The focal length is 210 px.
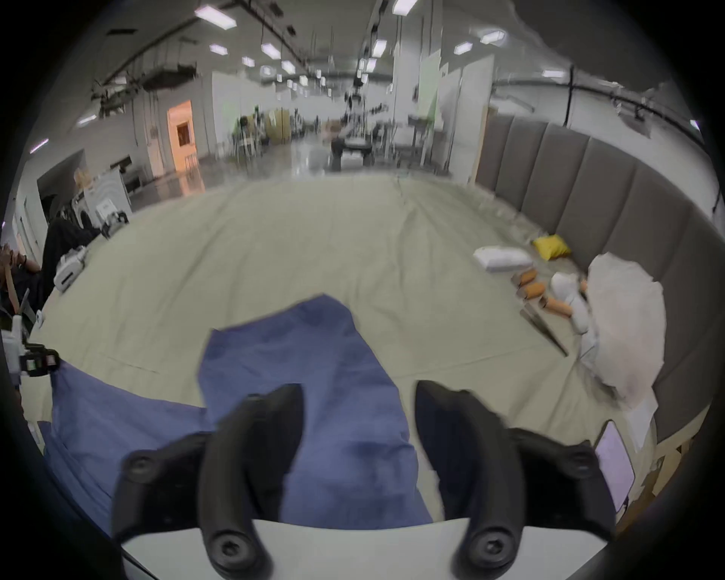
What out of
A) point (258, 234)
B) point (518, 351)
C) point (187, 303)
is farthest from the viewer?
point (258, 234)

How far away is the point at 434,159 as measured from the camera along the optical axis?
3.12 m

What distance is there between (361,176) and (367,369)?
71.8 cm

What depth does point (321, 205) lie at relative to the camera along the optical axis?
493mm

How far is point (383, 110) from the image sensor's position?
276.8 centimetres

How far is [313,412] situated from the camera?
0.17 m

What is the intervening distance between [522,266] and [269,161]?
4.57 metres

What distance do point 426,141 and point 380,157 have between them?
0.86m

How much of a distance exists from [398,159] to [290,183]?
135.51 inches

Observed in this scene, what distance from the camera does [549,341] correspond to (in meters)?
0.23

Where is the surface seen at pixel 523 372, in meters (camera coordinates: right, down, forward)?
(0.193, 0.099, 0.200)

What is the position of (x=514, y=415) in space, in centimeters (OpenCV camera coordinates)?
(15.9, 13.1, 16.4)

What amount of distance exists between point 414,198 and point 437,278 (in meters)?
0.35

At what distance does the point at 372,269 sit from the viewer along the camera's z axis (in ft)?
1.05

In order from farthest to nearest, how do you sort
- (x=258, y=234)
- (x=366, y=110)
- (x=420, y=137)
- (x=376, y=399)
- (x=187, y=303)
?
(x=420, y=137) > (x=366, y=110) > (x=258, y=234) > (x=187, y=303) > (x=376, y=399)

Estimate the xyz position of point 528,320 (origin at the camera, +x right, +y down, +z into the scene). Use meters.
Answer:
(0.249, 0.044, 0.259)

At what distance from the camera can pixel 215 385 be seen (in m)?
0.17

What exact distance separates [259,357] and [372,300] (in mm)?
152

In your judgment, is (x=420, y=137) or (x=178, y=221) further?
(x=420, y=137)

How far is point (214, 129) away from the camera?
3.87 metres

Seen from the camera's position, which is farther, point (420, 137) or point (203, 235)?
point (420, 137)

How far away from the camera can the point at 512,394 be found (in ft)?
0.59

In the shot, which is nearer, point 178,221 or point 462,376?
point 462,376
